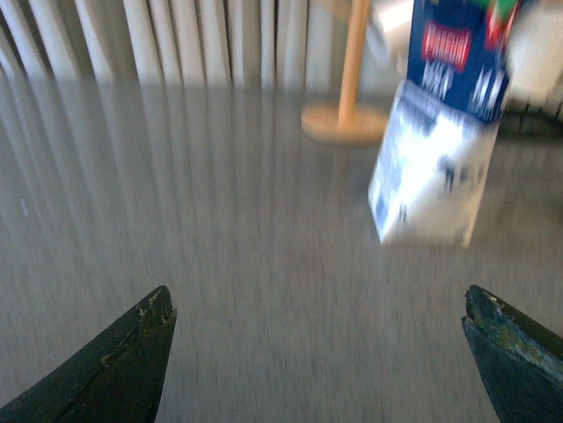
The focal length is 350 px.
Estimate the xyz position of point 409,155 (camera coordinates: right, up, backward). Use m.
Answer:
(0.095, 0.045, -0.259)

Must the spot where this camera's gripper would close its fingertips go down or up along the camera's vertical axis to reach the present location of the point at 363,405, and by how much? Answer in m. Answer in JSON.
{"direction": "down", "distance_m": 0.072}

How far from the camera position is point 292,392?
0.18 meters

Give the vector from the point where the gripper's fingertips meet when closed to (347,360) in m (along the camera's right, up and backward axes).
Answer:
(0.027, -0.058, -0.092)

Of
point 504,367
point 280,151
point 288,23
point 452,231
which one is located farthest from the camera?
point 288,23

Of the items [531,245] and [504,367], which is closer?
[504,367]

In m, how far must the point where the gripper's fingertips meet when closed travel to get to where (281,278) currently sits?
0.15

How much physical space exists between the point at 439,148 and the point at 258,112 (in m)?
0.38

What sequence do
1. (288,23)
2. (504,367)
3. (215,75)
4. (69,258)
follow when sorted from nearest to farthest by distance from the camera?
(504,367) < (69,258) < (288,23) < (215,75)

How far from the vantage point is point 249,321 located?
21.4 cm

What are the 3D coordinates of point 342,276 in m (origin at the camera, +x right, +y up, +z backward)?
(0.044, -0.042, -0.250)

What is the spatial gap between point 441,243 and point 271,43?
530mm

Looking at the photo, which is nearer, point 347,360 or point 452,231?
point 347,360

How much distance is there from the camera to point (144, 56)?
2.212 ft

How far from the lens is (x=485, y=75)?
19.8 centimetres

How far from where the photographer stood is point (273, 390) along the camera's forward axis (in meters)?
0.18

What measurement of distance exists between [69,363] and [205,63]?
70.2 cm

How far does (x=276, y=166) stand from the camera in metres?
0.40

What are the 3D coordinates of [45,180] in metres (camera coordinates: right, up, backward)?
(-0.236, 0.037, -0.348)

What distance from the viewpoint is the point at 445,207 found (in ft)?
0.84

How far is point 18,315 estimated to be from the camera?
0.21 meters

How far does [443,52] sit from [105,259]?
0.27m

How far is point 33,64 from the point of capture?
68.7 centimetres

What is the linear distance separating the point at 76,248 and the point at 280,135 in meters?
0.30

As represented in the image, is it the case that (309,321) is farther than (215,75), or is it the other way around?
(215,75)

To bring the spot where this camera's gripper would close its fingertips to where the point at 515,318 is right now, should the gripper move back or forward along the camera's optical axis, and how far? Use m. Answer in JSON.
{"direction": "back", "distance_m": 0.020}

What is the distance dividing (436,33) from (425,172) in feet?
0.30
